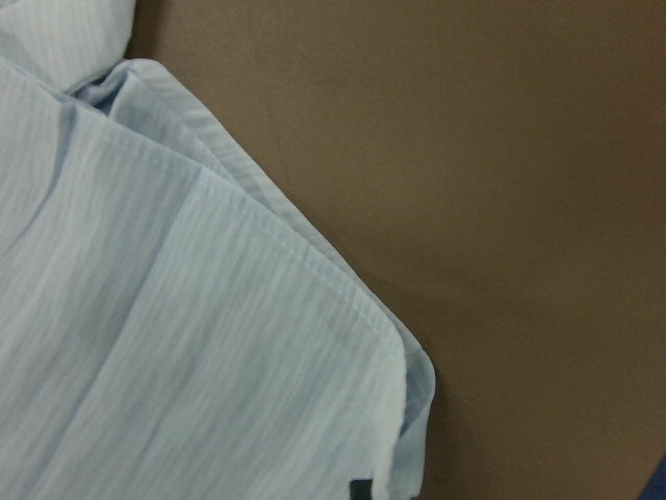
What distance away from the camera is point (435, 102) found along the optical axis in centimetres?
16.8

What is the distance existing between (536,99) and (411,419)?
0.12 meters

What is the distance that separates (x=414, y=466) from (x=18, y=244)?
17.3cm

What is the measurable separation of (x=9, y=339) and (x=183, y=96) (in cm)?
11.8

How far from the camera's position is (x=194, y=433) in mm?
176

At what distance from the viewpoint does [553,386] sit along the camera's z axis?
0.524ft

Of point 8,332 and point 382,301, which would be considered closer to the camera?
point 382,301

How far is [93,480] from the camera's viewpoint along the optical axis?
183 millimetres

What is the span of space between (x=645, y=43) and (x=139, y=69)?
0.583 ft

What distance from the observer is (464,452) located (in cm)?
16.4

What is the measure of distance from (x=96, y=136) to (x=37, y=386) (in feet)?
0.33

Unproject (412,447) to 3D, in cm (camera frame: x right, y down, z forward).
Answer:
(2.6, 6.7, 16.3)

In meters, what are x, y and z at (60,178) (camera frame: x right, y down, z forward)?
(-0.107, -0.027, 0.187)

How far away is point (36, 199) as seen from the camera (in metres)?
0.19

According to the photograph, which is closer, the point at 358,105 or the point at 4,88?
the point at 358,105

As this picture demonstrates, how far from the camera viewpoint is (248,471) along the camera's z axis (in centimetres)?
17.4

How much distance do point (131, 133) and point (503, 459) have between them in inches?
6.96

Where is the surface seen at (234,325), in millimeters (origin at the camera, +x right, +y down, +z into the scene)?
(-36, 28, 176)

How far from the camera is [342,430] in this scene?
0.17m

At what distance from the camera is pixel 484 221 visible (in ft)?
0.54
